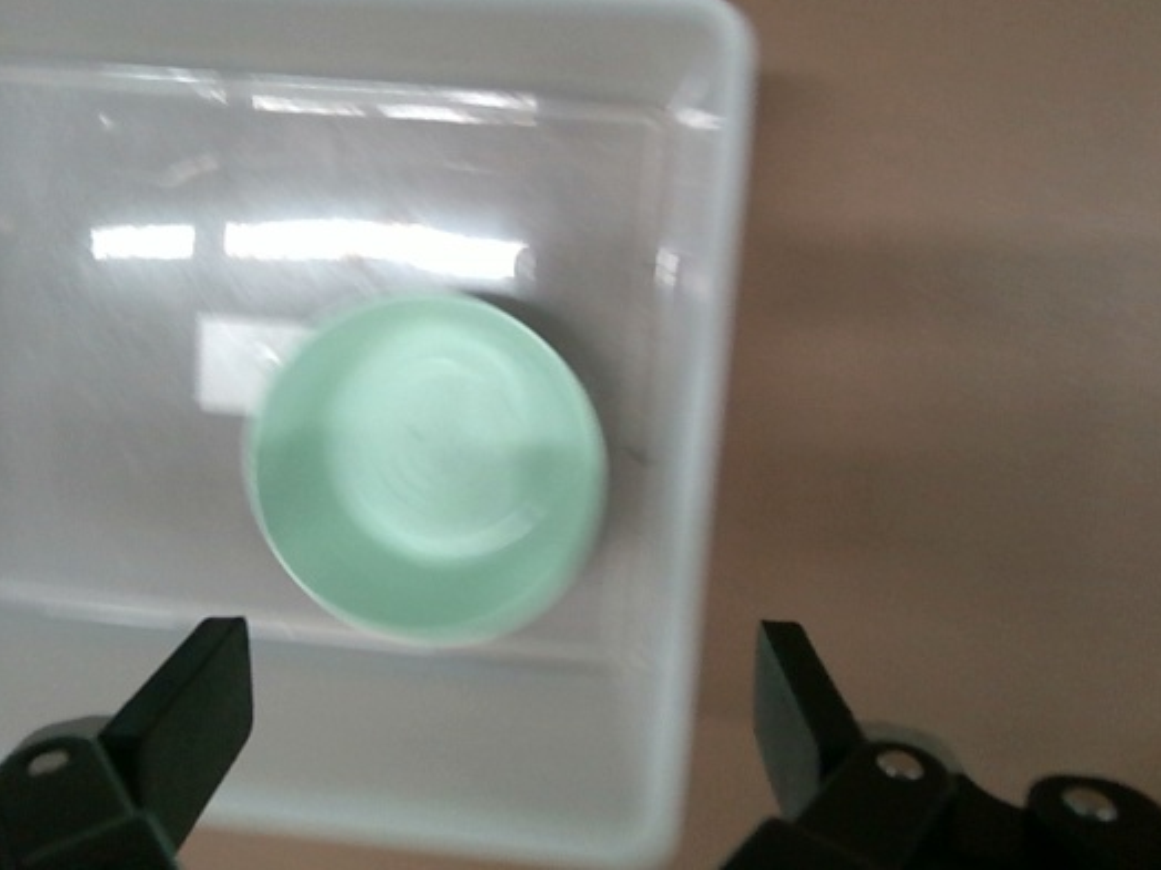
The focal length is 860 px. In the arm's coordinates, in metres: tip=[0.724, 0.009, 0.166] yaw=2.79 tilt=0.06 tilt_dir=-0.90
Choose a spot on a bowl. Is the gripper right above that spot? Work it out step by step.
Bowl: pixel (428, 474)
Spot straight below the gripper: (552, 489)
Error right in the image ≈ -0.047 m
Error up in the image ≈ 0.006 m
Image right, in the arm's axes = (cos(yaw), sin(yaw)) = (cos(2.79), sin(2.79)) = (-0.939, 0.344)
Image up, in the arm's axes = (-sin(yaw), cos(yaw)) = (-0.344, -0.939)
Move = error right × image right + error up × image up = -0.047 × (-0.939, 0.344) + 0.006 × (-0.344, -0.939) = (0.042, -0.022) m
Goal = tip + move = (0.724, 0.009) + (0.042, -0.022) = (0.766, -0.013) m
Distance to move = √(0.042² + (-0.022)²) = 0.047 m
Lined up (within 0.02 m)? 0.047 ≥ 0.02, so no
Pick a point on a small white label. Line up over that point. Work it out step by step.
Small white label: pixel (251, 364)
Spot straight below the gripper: (552, 489)
Error right in the image ≈ -0.114 m
Error up in the image ≈ 0.049 m
Image right, in the arm's axes = (cos(yaw), sin(yaw)) = (cos(2.79), sin(2.79)) = (-0.939, 0.344)
Image up, in the arm's axes = (-sin(yaw), cos(yaw)) = (-0.344, -0.939)
Move = error right × image right + error up × image up = -0.114 × (-0.939, 0.344) + 0.049 × (-0.344, -0.939) = (0.090, -0.085) m
Goal = tip + move = (0.724, 0.009) + (0.090, -0.085) = (0.814, -0.076) m
Distance to move = √(0.090² + (-0.085)²) = 0.124 m
Lined up to begin with (within 0.02 m)? 0.124 ≥ 0.02, so no
